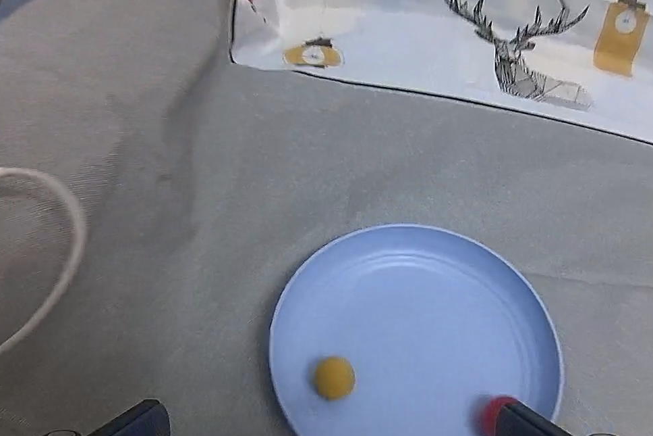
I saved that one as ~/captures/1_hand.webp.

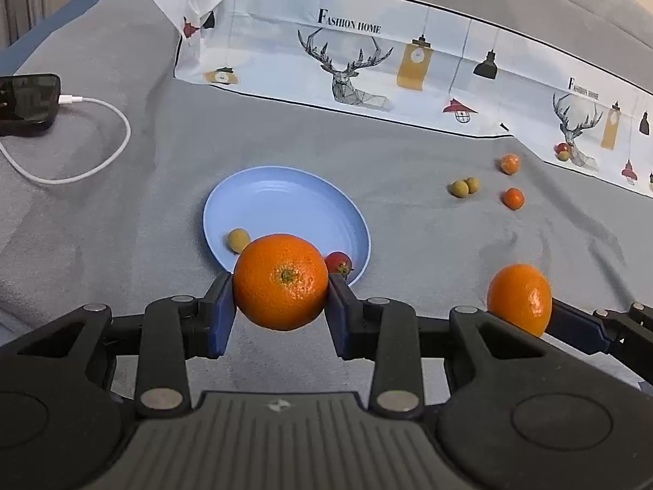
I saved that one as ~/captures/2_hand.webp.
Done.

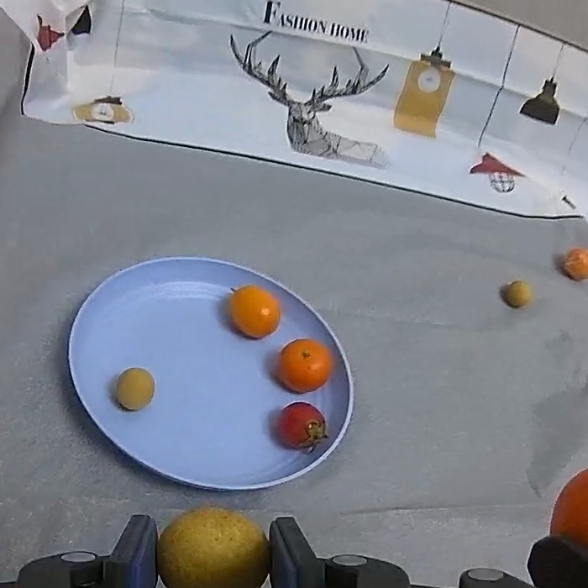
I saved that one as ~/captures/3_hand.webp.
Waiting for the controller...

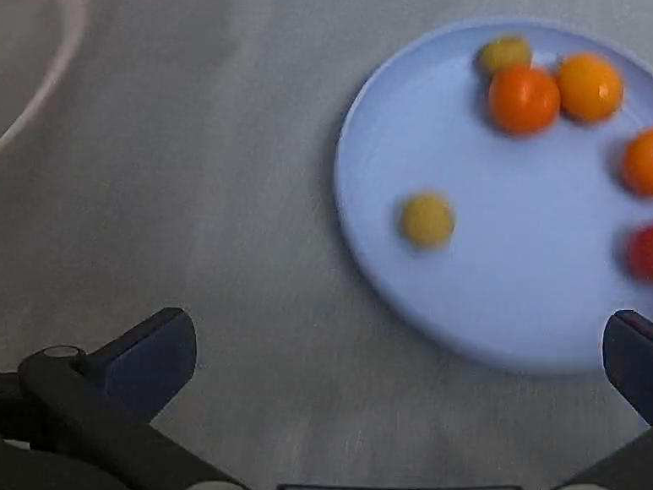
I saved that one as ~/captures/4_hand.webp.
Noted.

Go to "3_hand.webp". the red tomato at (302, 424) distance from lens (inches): 16
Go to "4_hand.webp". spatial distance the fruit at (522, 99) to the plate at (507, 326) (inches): 4
